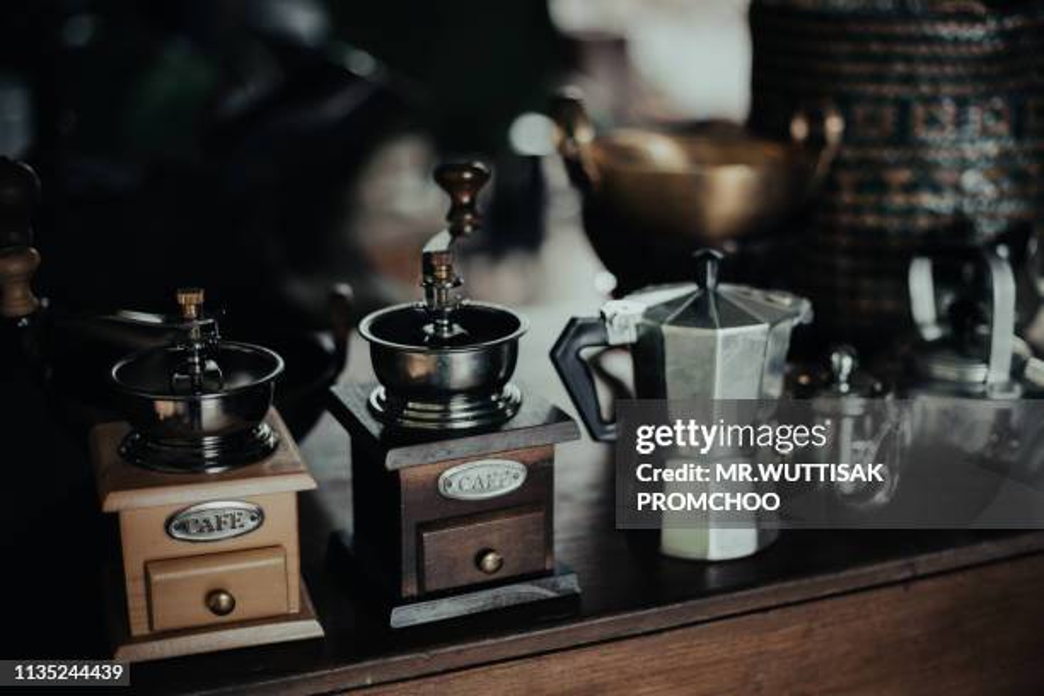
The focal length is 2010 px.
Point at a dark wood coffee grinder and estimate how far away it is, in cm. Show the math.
Position in the image: (452, 447)
Opposite edges: (439, 168), (459, 614)
Size in pixels = √((459 − 439)² + (614 − 168)²) = 446 px
Physical size ≈ 21.0 cm
Depth = focal length × physical size ÷ size in pixels = 2010 × 21.0 ÷ 446 = 94.6 cm
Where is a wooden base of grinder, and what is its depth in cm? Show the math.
Position in the image: (461, 601)
Opposite edges: (331, 555), (575, 603)
Size in pixels = √((575 − 331)² + (603 − 555)²) = 249 px
Physical size ≈ 11.8 cm
Depth = focal length × physical size ÷ size in pixels = 2010 × 11.8 ÷ 249 = 95.3 cm
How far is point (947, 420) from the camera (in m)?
1.09
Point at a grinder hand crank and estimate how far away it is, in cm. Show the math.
Position in the image: (444, 243)
Opposite edges: (434, 338), (464, 162)
Size in pixels = √((464 − 434)² + (338 − 162)²) = 179 px
Physical size ≈ 8.5 cm
Depth = focal length × physical size ÷ size in pixels = 2010 × 8.5 ÷ 179 = 95.4 cm
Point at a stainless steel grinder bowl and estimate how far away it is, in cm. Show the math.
Position in the image: (198, 408)
Opposite edges: (125, 415), (272, 396)
Size in pixels = √((272 − 125)² + (415 − 396)²) = 148 px
Physical size ≈ 6.7 cm
Depth = focal length × physical size ÷ size in pixels = 2010 × 6.7 ÷ 148 = 91.0 cm
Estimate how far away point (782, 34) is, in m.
1.31
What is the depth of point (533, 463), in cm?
95.0
